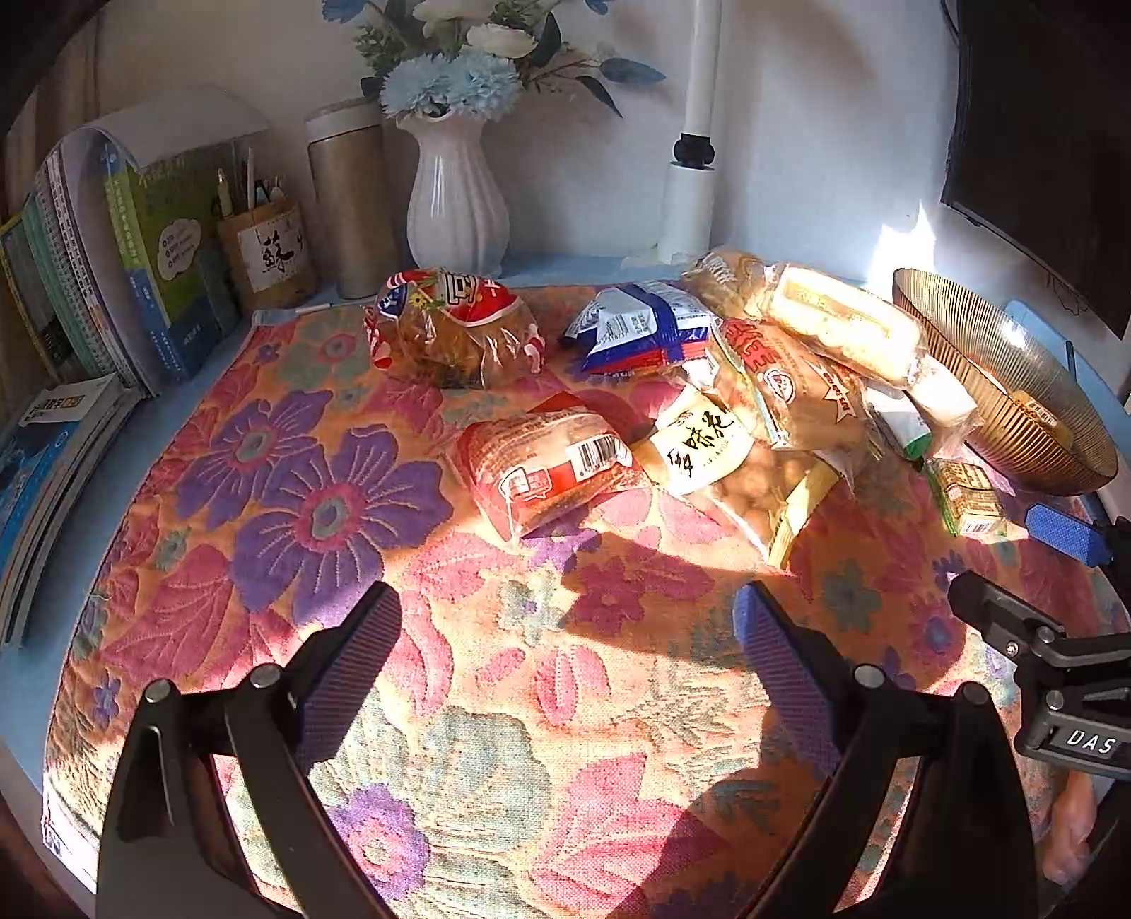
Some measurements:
For a two-finger grasp, how wide is the red-wrapped bread pack at (539, 464)? Use cm. A rough figure will do. 6 cm
What is the distance between the camera and the red-wrapped bread pack at (539, 464)? Use cm. A rough figure will do. 17 cm
Depth of the pen holder from the viewer? Use cm. A rough figure will do. 31 cm
